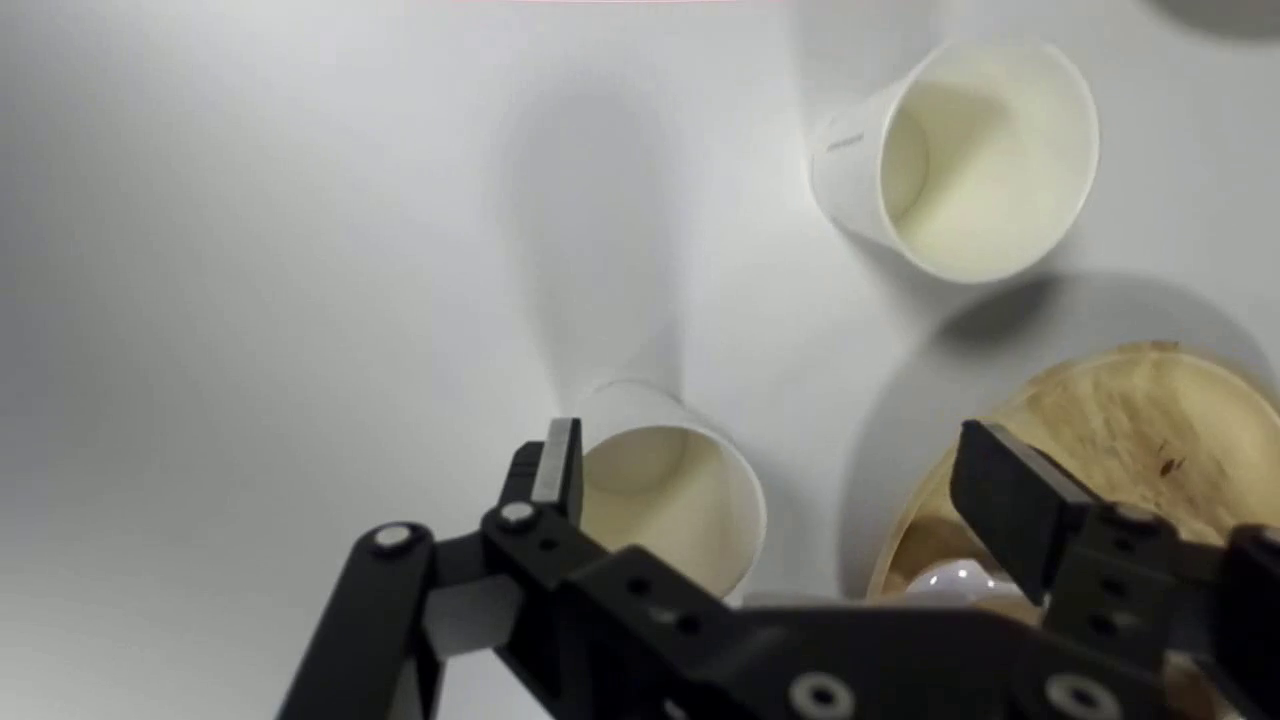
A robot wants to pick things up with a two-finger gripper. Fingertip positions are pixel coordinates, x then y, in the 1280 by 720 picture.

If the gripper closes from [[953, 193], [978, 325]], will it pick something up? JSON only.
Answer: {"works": true}

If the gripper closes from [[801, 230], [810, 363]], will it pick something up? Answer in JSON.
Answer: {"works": false, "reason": "misses"}

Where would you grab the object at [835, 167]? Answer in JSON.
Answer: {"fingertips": [[852, 249], [982, 26]]}

